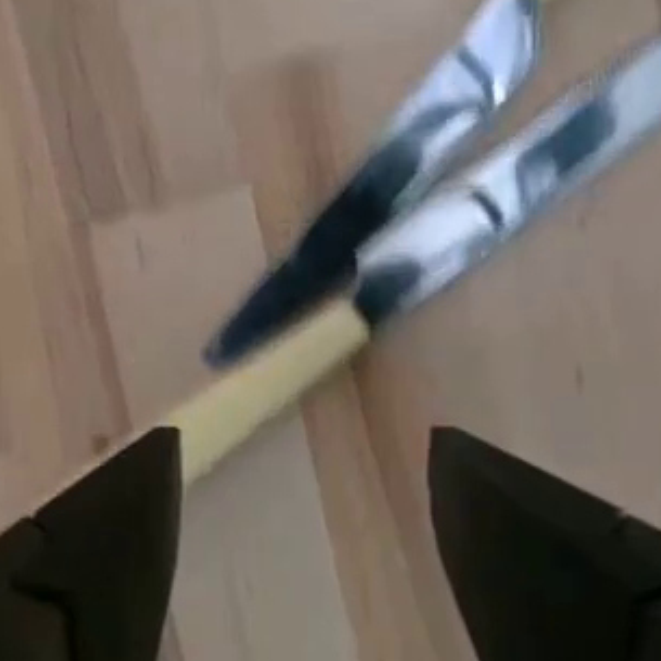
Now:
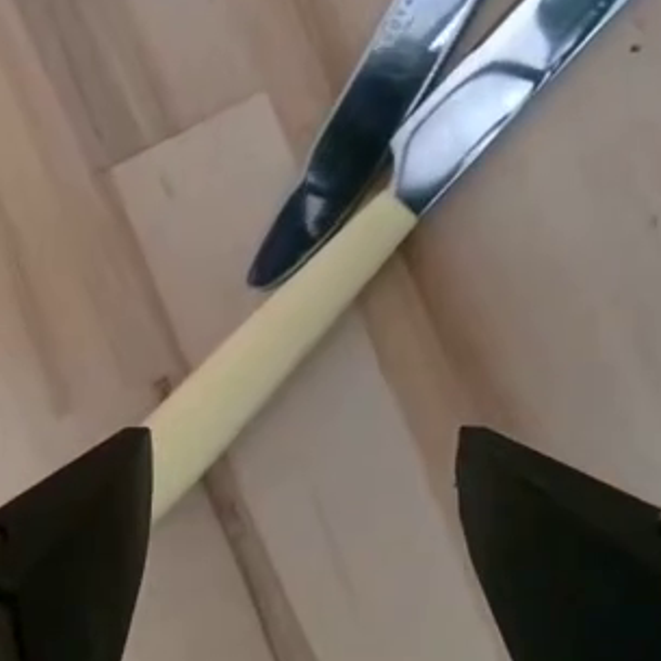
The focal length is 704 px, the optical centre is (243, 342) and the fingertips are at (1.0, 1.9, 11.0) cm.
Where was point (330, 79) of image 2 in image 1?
[311, 188]
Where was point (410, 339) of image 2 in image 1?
[346, 446]
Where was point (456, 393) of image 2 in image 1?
[380, 502]
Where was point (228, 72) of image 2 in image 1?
[219, 161]
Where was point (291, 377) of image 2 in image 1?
[227, 459]
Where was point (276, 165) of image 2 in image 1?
[247, 256]
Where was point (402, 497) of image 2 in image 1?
[311, 591]
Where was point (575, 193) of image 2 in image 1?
[515, 337]
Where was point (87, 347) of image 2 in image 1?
[34, 393]
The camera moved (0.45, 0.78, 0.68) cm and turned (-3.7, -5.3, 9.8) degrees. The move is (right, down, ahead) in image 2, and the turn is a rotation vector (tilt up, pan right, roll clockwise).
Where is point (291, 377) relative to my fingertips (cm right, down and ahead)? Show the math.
In image 1: (227, 459)
Lens distortion: small
With the camera's turn undone = (227, 459) rotated by (3.7, 5.3, -9.8) degrees = (308, 409)
Disparity in y = 409 − 377 = 32 px
Pixels from centre = 409 − 342 = 67 px
Depth = (focal length × move down − pixels from centre × move ahead) / disparity = (704 × 0.78 − 67 × 0.68) / 32 = (549.12 − 45.56) / 32 = 503.56 / 32 = 15.7 cm
Right of the camera = (x − centre x) × depth / focal length = (291 − 243) × 15.7 / 704 = 1.1 cm
Down from the camera = (y − centre y) × depth / focal length = (377 − 342) × 15.7 / 704 = 0.8 cm
From the fingertips = (right, down, depth) − fingertips = (1.1, 0.8, 15.7) − (1.0, 1.9, 11.0) = (0.1, -1.1, 4.7) cm
Between the fingers? no
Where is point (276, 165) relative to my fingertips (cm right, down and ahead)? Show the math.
In image 1: (247, 256)
Lens distortion: small
With the camera's turn undone = (247, 256) rotated by (3.7, 5.3, -9.8) degrees = (294, 204)
Disparity in y = 204 − 165 = 39 px
Pixels from centre = 204 − 342 = -138 px
Depth = (focal length × move down − pixels from centre × move ahead) / disparity = (704 × 0.78 − (-138) × 0.68) / 39 = (549.12 − (-93.84)) / 39 = 642.96 / 39 = 16.5 cm
Right of the camera = (x − centre x) × depth / focal length = (276 − 243) × 16.5 / 704 = 0.8 cm
Down from the camera = (y − centre y) × depth / focal length = (165 − 342) × 16.5 / 704 = -4.1 cm
From the fingertips = (right, down, depth) − fingertips = (0.8, -4.1, 16.5) − (1.0, 1.9, 11.0) = (-0.2, -6.0, 5.5) cm
Between the fingers? no
